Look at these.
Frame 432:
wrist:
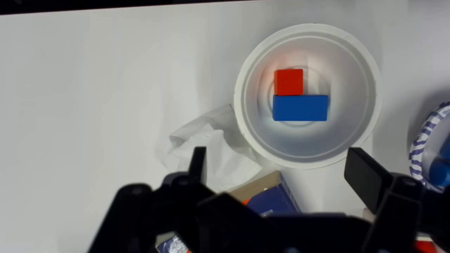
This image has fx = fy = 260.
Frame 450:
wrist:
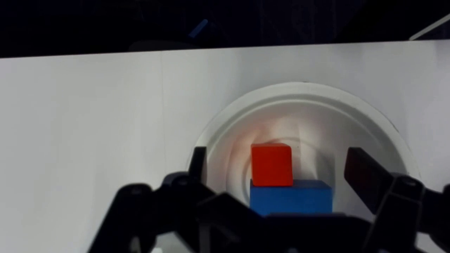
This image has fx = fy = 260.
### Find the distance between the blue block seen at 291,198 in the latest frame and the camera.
Roughly 7.6 in.

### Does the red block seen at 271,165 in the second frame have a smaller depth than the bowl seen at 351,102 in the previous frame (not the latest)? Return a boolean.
True

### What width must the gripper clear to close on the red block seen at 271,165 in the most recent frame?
Roughly 1.2 in.

